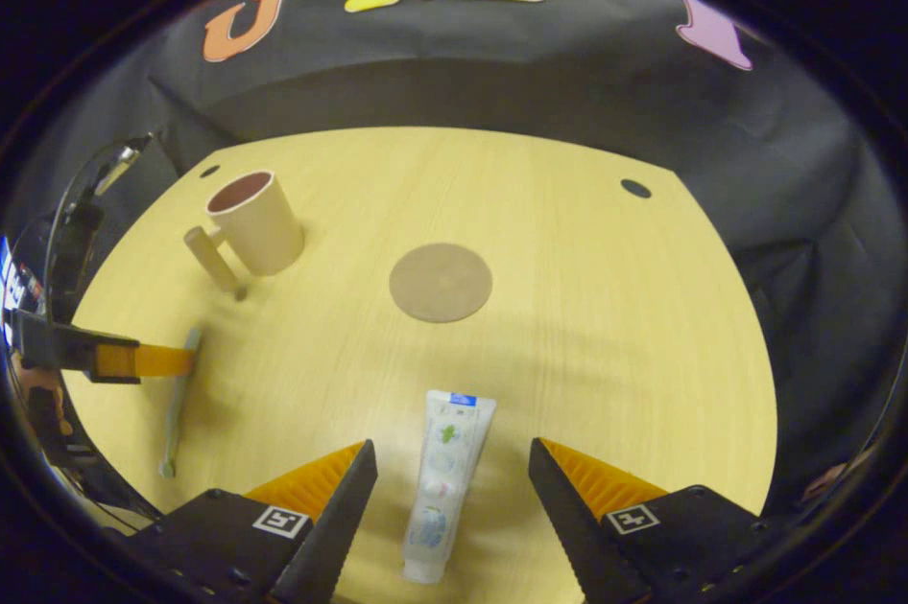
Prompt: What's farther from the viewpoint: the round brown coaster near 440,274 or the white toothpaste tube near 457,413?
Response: the round brown coaster

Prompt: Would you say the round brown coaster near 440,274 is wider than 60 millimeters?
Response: yep

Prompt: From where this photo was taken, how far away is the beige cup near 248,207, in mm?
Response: 192 millimeters

